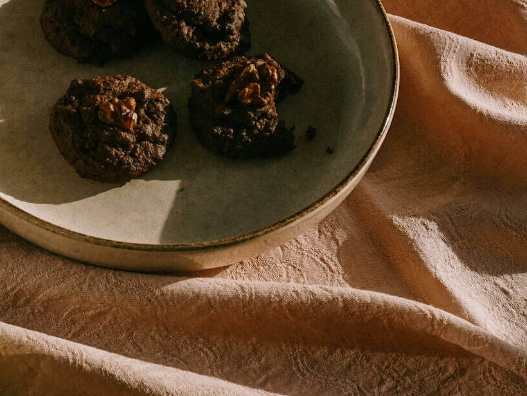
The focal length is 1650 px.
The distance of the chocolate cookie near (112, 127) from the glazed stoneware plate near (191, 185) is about 5.2 cm.
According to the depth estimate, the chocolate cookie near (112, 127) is 80.4 cm from the camera.
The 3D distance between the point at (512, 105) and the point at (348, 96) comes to 9.4 cm.
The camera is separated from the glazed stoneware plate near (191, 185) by 82.1 cm.
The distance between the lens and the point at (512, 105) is 87.6 cm.
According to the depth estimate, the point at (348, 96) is 85.2 cm from the camera.
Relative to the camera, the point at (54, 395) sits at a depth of 77.3 cm.
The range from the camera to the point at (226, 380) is 78.2 cm.
